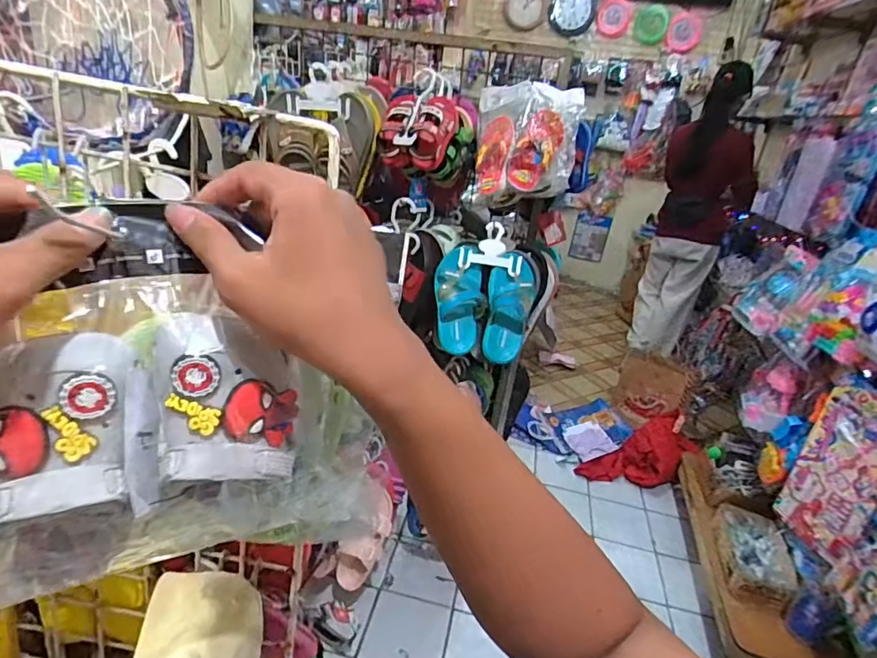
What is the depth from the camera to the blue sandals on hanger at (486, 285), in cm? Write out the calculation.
Edges: (493, 221), (493, 365)
Physical size parallel to the image plane ≈ 25.9 cm
Size in the image = 365 - 221 = 144 px
Focal length ≈ 520 px
Depth = focal length * physical size / size in the image = 520 * 25.9 / 144 = 93.5 cm
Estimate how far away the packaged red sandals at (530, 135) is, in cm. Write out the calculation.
Edges: (530, 81), (530, 197)
Physical size parallel to the image plane ≈ 19.8 cm
Size in the image = 197 - 81 = 116 px
Depth = focal length * physical size / size in the image = 520 * 19.8 / 116 = 88.8 cm
